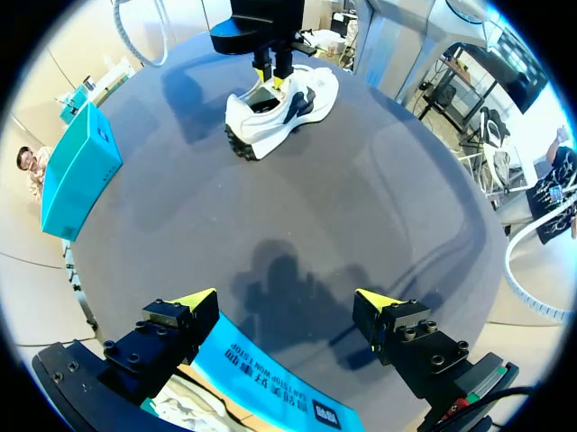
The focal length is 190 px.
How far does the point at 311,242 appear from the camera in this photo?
11.68 inches

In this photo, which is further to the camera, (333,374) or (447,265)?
(447,265)

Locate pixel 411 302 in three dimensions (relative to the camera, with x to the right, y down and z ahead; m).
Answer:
(0.061, 0.040, 0.072)

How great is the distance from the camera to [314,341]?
256 mm

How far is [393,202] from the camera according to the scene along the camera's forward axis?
1.033ft

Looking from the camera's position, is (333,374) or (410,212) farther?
(410,212)

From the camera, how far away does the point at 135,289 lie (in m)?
0.269

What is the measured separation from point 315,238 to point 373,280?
121mm

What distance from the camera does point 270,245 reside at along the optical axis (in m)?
0.295

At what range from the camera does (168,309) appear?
64mm

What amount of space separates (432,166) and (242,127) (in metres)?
0.418

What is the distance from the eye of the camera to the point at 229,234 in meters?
0.299

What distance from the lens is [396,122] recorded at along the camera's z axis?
1.206 ft

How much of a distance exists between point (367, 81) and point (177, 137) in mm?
810

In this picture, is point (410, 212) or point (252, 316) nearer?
point (252, 316)

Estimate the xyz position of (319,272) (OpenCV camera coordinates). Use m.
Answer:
(0.051, 0.080, 0.285)

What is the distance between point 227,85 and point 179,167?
0.894ft

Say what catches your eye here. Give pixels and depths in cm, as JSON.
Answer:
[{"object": "shoe", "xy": [288, 103], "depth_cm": 26.9}]
